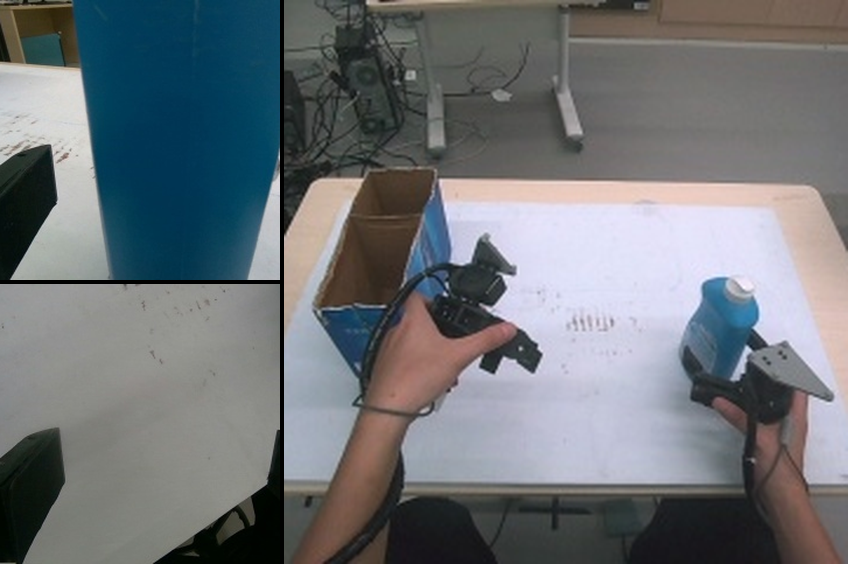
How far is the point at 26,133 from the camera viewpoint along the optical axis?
0.278 meters

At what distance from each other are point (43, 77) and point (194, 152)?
493mm

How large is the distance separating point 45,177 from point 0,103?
0.341 meters

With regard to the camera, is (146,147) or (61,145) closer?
(146,147)

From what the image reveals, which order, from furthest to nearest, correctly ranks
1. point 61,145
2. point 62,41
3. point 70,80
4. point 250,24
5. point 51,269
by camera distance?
point 62,41 → point 70,80 → point 61,145 → point 51,269 → point 250,24

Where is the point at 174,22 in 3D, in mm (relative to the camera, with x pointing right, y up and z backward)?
(5, 16, -35)

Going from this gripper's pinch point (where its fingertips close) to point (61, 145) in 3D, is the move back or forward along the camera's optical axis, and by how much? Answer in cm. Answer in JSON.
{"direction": "forward", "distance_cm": 14.1}

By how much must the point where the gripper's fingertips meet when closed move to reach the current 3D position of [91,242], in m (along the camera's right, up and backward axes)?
(-0.041, -0.055, -0.040)

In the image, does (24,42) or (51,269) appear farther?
(24,42)

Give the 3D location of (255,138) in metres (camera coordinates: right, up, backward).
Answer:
(0.020, 0.000, -0.044)

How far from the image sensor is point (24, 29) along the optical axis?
252.9cm

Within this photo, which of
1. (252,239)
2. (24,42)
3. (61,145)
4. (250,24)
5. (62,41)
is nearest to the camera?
(250,24)

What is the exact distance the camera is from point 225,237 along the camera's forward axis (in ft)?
0.173

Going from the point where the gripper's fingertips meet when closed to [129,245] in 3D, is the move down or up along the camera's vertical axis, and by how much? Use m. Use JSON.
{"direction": "down", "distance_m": 0.018}

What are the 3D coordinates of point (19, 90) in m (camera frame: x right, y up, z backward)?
(-0.194, 0.080, -0.413)

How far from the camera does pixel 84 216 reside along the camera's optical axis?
0.170 meters

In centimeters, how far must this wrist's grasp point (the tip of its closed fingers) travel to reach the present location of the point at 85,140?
16.2

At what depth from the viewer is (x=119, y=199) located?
0.173ft

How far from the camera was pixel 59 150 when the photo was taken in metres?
0.245

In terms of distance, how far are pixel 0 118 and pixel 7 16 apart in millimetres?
2370

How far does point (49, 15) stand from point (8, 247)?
3.315m

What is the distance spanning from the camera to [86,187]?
19.6 cm

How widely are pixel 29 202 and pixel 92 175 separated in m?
0.143

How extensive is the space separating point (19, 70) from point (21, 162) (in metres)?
0.542

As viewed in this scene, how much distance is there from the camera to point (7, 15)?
2.211m

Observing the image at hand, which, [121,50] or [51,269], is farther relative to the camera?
[51,269]

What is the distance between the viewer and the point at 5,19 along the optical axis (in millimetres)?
2226
